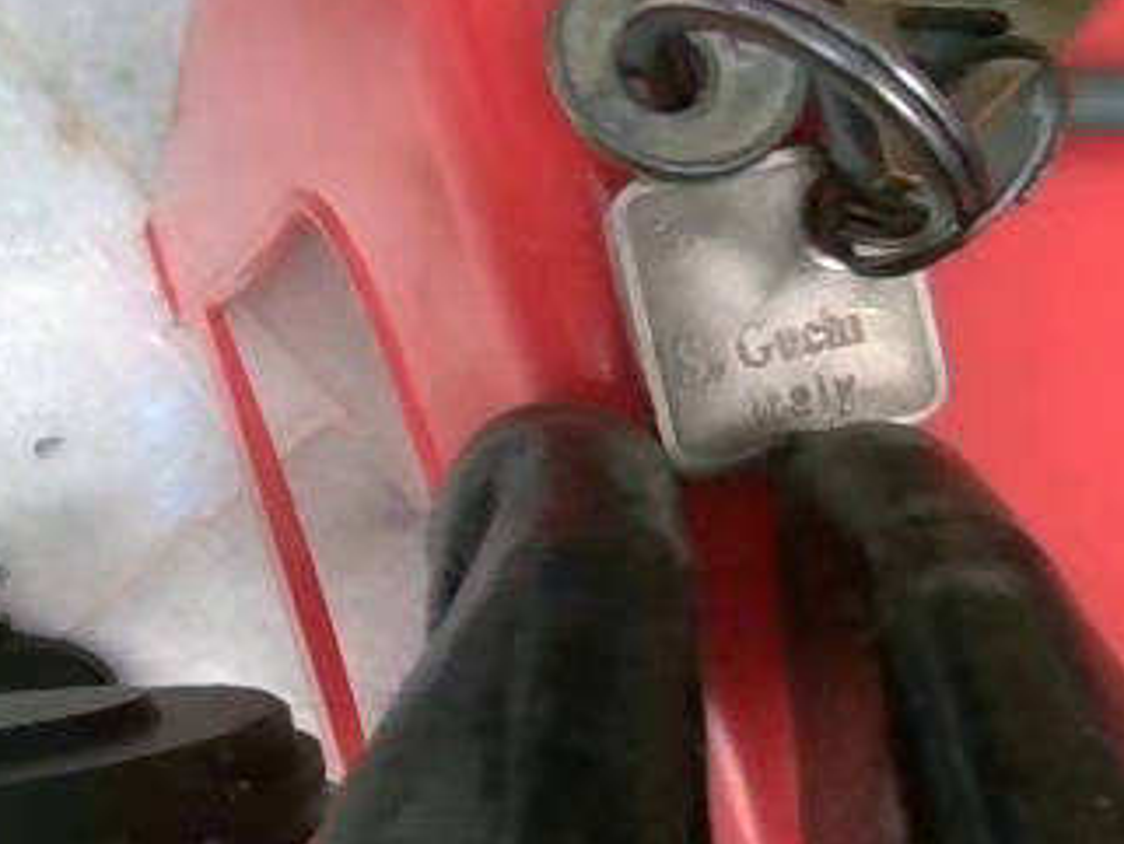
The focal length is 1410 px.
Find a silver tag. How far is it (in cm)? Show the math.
Location: (761, 341)
Opposite edges: (635, 336), (867, 280)
Apparent size = √((867 − 635)² + (336 − 280)²) = 239 px
Physical size ≈ 1.8 cm
Depth = focal length × physical size / apparent size = 1410 × 1.8 / 239 = 10.6 cm
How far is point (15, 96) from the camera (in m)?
0.543
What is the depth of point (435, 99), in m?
0.112
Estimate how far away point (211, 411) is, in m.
0.555
